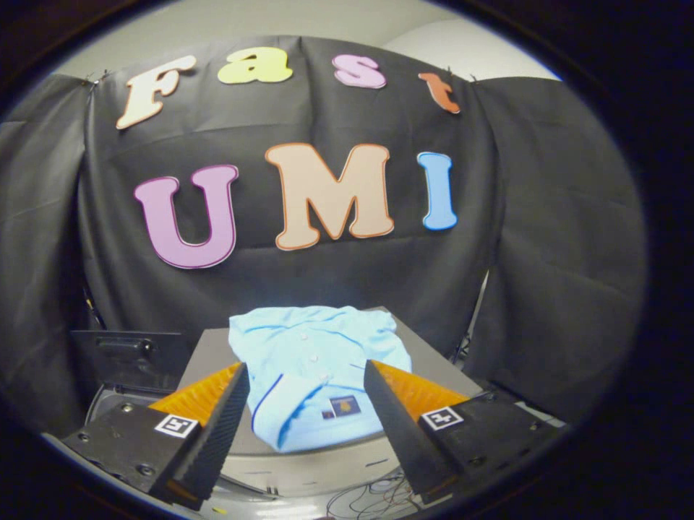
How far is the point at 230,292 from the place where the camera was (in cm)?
58.0

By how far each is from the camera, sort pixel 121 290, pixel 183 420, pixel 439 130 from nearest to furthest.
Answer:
1. pixel 183 420
2. pixel 121 290
3. pixel 439 130

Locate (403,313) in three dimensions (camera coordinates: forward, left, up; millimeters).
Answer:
(811, -207, -216)

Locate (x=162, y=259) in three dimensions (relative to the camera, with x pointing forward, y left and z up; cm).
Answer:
(48.9, 48.4, 0.7)

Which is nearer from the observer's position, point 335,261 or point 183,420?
point 183,420

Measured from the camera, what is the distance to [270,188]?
546 millimetres

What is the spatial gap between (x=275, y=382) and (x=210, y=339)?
0.727 ft

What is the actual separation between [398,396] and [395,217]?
0.66 meters

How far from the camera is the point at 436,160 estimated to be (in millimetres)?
715

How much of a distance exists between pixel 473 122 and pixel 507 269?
78.9 cm

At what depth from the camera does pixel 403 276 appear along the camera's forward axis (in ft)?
2.52

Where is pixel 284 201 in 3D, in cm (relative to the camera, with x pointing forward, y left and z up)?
(56.5, 15.3, 17.0)

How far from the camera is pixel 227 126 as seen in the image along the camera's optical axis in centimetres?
45.5

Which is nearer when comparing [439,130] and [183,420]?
[183,420]

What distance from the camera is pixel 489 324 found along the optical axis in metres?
1.07

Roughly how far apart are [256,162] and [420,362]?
59.2 cm

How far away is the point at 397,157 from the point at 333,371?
0.68 metres

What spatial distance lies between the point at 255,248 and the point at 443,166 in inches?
27.45

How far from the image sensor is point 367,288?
72.7 cm

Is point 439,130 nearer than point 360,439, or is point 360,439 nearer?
point 360,439

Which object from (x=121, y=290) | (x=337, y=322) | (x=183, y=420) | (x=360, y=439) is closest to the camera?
(x=183, y=420)

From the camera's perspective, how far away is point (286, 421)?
16.3 cm

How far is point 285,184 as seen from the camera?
552 millimetres
